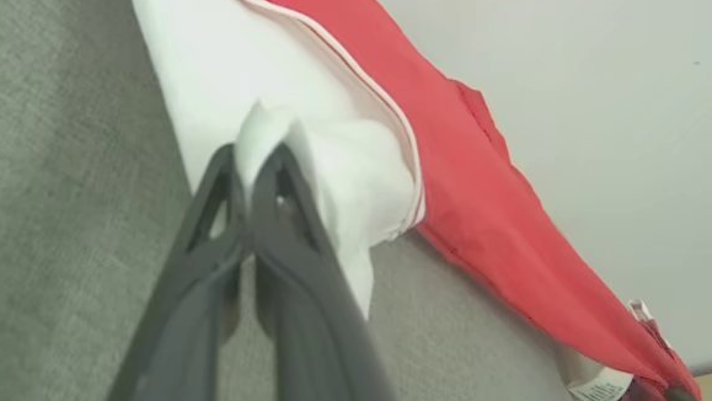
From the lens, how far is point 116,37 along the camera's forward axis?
153 millimetres

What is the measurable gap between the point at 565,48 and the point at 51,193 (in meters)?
0.69

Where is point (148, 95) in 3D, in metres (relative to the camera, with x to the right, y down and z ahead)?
(-0.058, -0.029, 0.158)

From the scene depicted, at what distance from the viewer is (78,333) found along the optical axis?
12.1 centimetres

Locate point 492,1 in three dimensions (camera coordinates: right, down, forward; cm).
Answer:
(14.4, -21.4, 65.4)

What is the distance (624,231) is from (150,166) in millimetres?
975

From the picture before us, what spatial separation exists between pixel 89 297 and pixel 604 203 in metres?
0.92

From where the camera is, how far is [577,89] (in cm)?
76.4

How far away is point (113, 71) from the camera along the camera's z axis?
14.9cm

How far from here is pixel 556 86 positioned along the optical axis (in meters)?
0.76

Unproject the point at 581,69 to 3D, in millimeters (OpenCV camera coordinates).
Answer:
(261, -156, 743)

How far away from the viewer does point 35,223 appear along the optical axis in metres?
0.12

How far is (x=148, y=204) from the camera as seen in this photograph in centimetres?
14.6

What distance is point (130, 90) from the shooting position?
153 mm

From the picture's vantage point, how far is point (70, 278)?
0.12 metres

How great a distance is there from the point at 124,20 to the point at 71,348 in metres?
0.09

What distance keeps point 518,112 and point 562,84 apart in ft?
0.20
